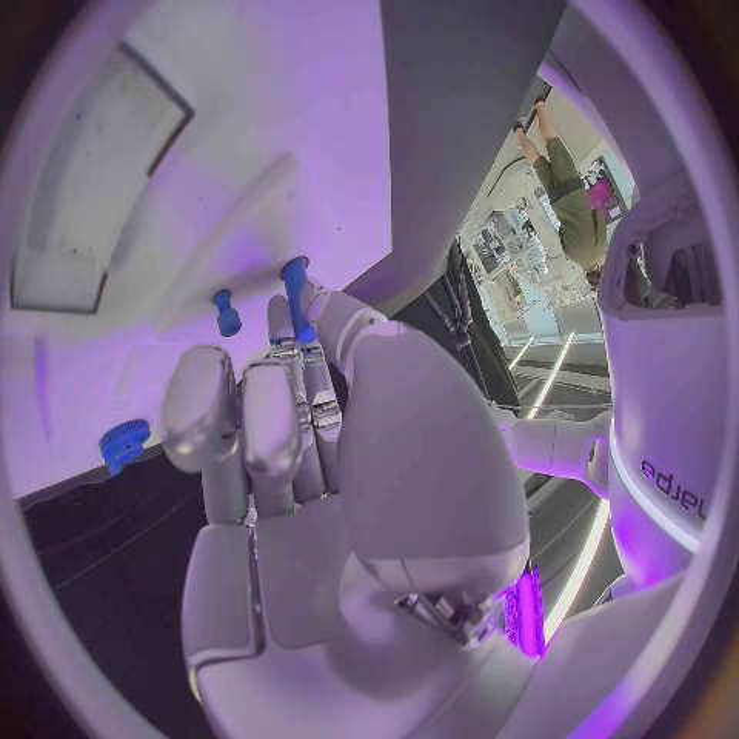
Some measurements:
viewer distance to point (416, 282)	44.6 centimeters.
depth diff the blue peg at (296, 287) - point (270, 236)	2.5 centimeters.
farther from viewpoint point (342, 190) vs point (465, 353)	Point (465, 353).
point (370, 220) z distance from camera	14.7 centimeters.
depth of point (513, 287)	291.2 centimeters.
point (399, 231) depth (from camera)	19.2 centimeters.
direct distance the blue peg at (296, 287)–point (416, 282)	38.1 centimeters.
